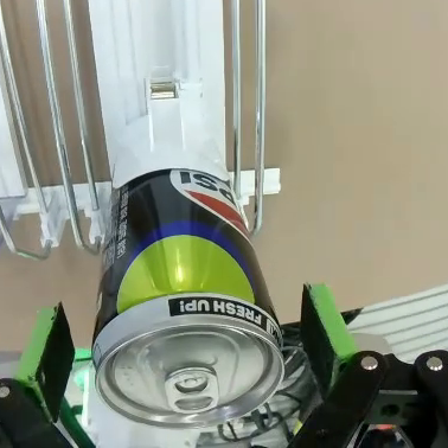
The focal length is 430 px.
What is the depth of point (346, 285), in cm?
30.3
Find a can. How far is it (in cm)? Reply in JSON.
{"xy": [186, 332], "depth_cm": 10.7}
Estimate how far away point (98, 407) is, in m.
0.447
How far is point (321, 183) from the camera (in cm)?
25.7
